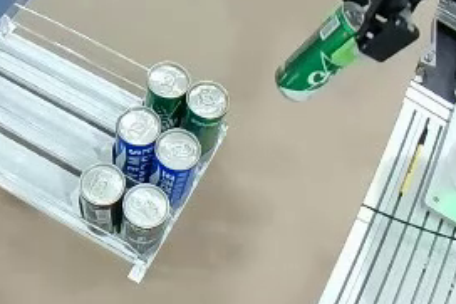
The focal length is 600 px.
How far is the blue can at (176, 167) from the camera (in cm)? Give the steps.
Real size ≈ 4.5 cm
Endpoints: (156, 161), (194, 173)
Size in the image = sqrt((194 - 156)^2 + (173 - 161)^2) = 40 px
Depth = focal length * real size / size in the image = 600 * 4.5 / 40 = 67.5 cm
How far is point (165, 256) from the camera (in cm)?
77.3
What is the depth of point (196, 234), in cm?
78.8
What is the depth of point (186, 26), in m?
0.912
